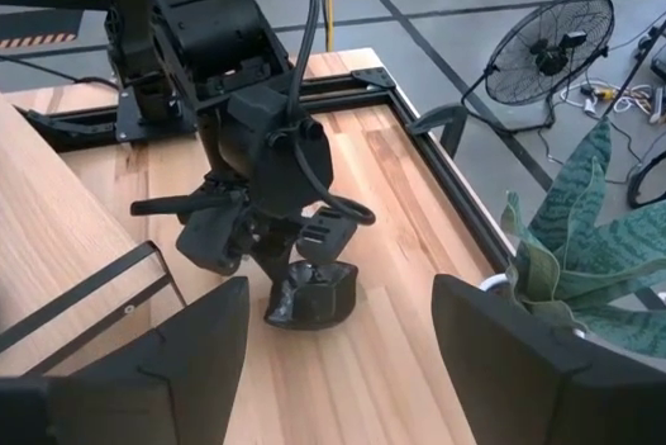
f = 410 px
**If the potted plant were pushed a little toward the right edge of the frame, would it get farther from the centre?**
yes

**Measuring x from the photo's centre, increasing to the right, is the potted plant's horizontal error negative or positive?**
positive

